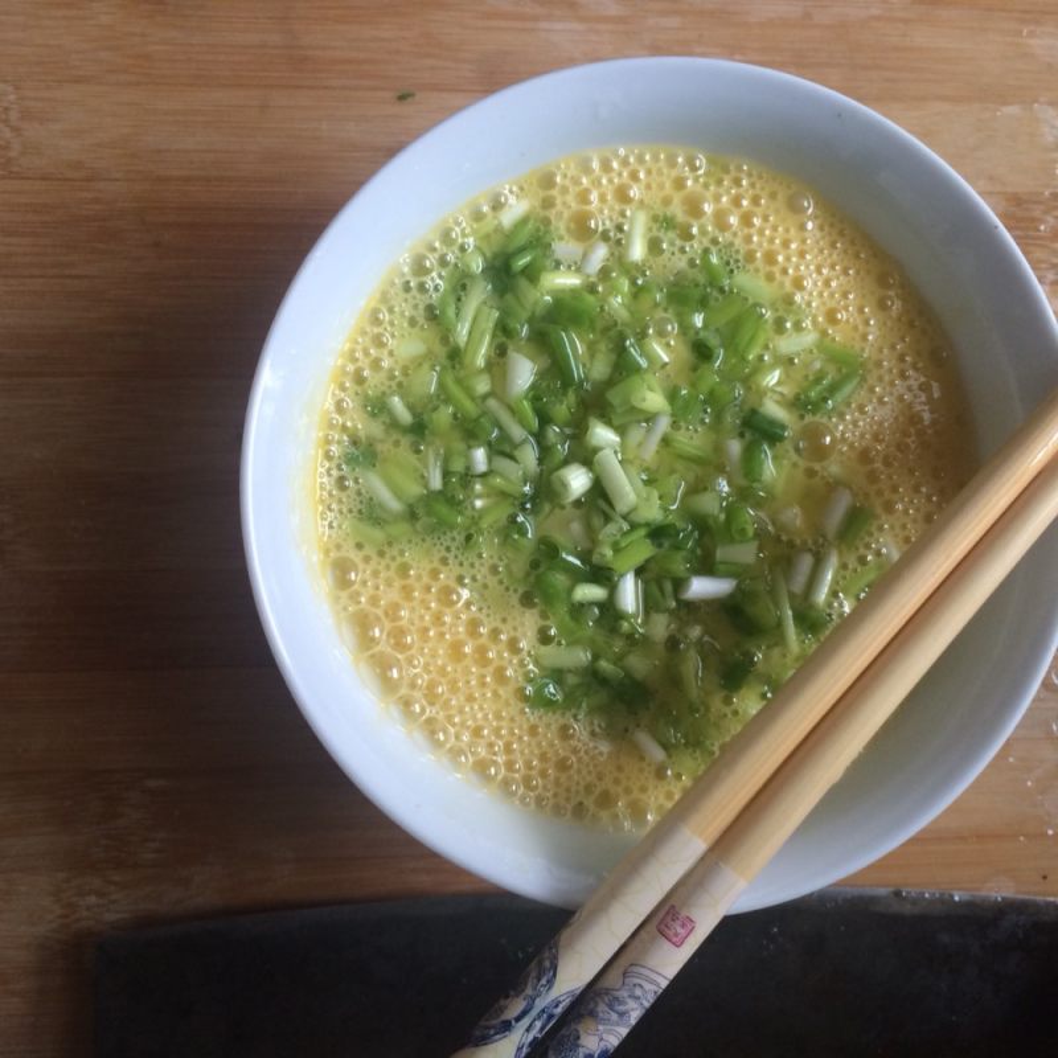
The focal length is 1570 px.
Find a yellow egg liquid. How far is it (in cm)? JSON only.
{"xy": [475, 607], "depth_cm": 22.2}
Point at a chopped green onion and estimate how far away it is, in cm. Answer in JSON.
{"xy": [784, 610], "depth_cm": 22.2}
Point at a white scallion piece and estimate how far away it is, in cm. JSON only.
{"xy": [614, 480], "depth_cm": 21.7}
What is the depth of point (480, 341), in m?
0.221
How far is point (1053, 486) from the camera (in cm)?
20.4
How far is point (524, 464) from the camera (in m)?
0.220
